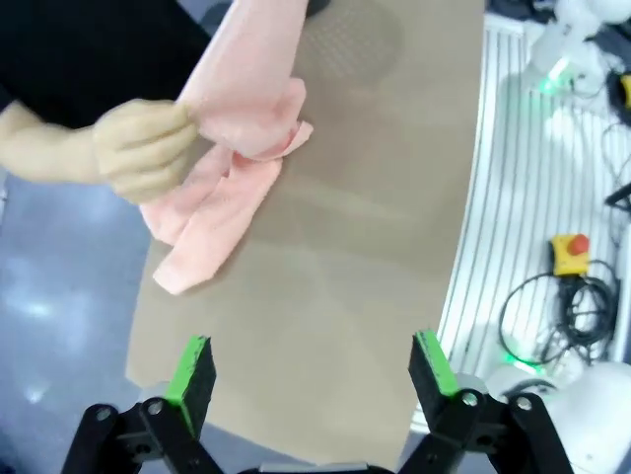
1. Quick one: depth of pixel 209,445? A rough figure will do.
152 cm
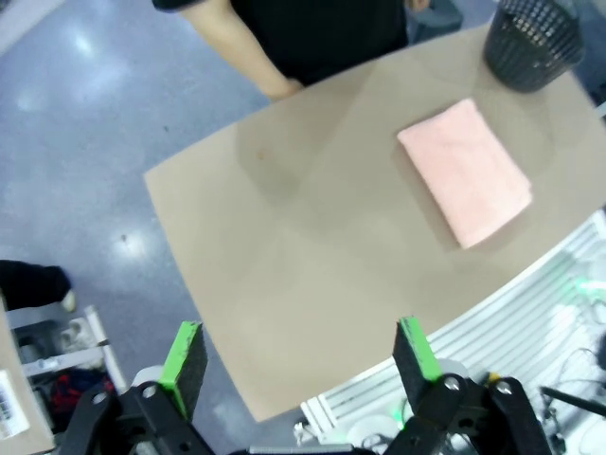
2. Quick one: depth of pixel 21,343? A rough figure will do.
140 cm
